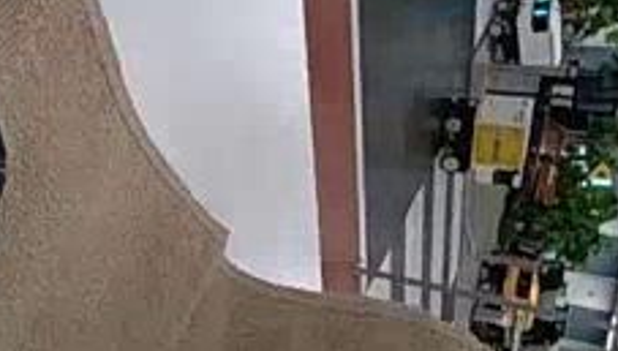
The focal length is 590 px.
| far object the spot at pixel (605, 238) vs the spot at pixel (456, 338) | the spot at pixel (605, 238) |
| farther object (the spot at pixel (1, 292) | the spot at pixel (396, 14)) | the spot at pixel (396, 14) |
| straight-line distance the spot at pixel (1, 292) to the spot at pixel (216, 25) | 0.2 m |
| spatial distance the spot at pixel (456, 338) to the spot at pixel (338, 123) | 2.8 m |
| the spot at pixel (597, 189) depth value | 7.7 m |
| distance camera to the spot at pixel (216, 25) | 0.4 m |
